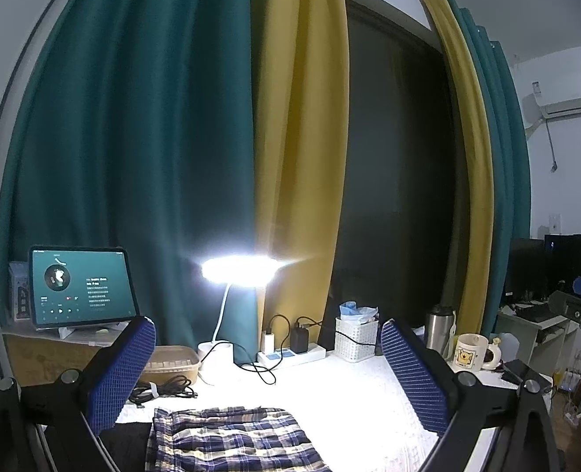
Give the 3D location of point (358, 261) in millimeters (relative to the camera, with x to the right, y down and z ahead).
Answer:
(221, 80, 845)

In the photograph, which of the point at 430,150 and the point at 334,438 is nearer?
the point at 334,438

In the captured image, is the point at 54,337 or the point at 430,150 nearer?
the point at 54,337

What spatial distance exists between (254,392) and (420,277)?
2.527 feet

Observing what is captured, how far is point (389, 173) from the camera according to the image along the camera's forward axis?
903 millimetres

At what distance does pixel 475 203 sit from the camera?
0.854 meters

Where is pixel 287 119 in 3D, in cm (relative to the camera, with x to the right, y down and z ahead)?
(-0.3, -27.8, 59.6)

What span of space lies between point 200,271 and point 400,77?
3.525 feet

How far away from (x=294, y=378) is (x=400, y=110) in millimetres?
1005

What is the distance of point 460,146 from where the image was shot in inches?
36.19

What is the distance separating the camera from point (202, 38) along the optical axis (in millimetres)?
507

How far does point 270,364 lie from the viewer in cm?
64.0

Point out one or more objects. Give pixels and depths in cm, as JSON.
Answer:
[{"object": "lit desk lamp", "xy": [237, 268], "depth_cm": 49.3}, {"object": "white basket", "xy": [358, 335], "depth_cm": 68.0}, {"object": "power strip", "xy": [293, 354], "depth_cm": 68.6}, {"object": "mug", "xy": [470, 352], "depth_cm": 53.7}, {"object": "tablet", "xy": [81, 285], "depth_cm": 41.8}, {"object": "white textured tabletop", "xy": [359, 391], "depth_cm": 53.3}]

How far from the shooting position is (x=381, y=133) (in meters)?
0.885

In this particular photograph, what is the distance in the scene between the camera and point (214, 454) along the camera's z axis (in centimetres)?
27.5

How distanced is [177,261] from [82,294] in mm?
230

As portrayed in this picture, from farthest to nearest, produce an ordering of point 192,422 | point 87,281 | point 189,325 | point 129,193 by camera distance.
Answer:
point 189,325 > point 129,193 > point 87,281 > point 192,422

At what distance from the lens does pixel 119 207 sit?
1.704ft
